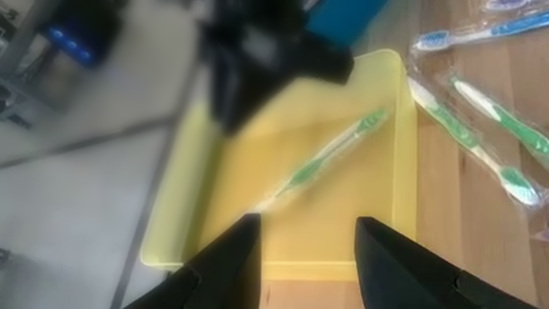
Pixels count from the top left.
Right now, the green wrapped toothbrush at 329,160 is 0.31 m from the gripper tips.
